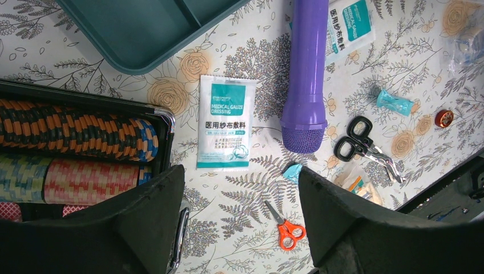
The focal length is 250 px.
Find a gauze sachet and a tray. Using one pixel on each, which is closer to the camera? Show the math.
Gauze sachet: at (227, 93), depth ≈ 25.3 cm
Tray: at (138, 31), depth ≈ 21.4 cm
Compare the depths: 21.4 < 25.3
Closer to the camera: tray
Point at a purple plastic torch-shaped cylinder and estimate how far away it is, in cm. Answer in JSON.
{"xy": [303, 121], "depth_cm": 24.2}
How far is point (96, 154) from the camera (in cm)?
20.6
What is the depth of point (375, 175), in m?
0.356
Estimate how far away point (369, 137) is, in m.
0.329
